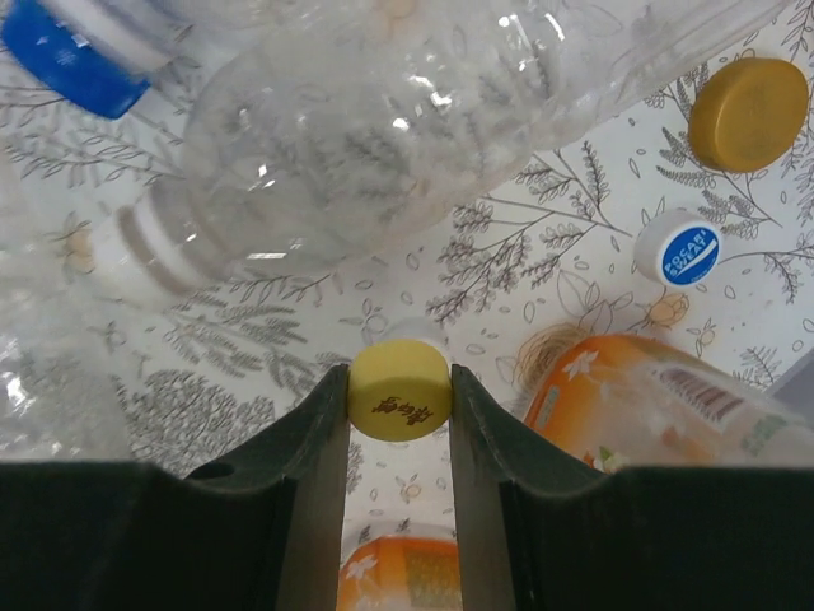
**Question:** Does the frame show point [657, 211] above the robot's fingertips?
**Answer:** yes

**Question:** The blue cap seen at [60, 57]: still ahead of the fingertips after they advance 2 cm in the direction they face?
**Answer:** yes

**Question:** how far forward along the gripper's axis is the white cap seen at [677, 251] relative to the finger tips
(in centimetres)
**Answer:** 6 cm

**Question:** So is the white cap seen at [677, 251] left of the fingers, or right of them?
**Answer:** right

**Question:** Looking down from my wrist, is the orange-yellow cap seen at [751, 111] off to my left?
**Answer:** no

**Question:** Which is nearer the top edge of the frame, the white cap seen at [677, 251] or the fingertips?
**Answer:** the white cap seen at [677, 251]

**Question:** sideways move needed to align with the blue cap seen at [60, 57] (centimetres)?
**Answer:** 8 cm left

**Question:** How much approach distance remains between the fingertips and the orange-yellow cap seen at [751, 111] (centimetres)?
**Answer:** 9 cm

